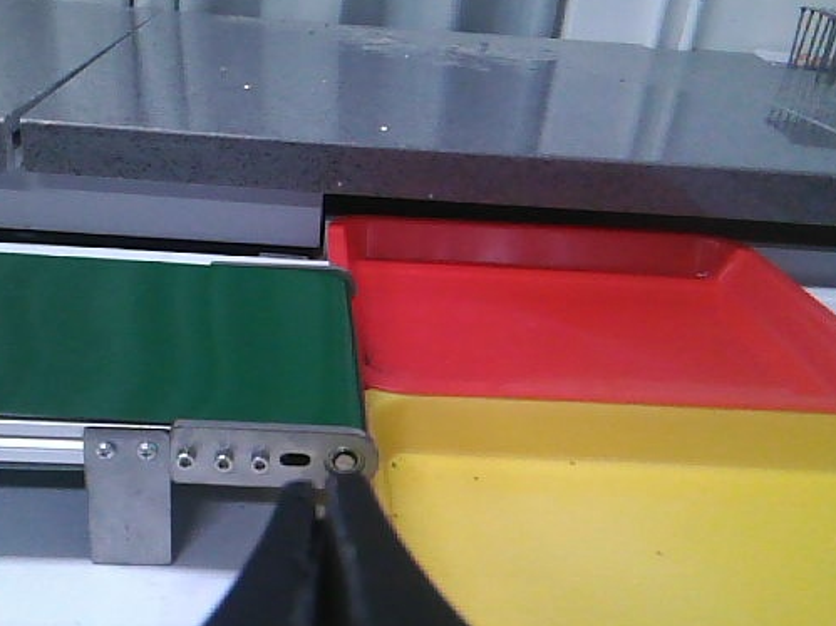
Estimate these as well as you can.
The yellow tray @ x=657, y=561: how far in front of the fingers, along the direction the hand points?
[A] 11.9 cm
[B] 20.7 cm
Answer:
[B]
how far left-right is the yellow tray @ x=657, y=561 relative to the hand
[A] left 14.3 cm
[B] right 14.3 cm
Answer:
[B]
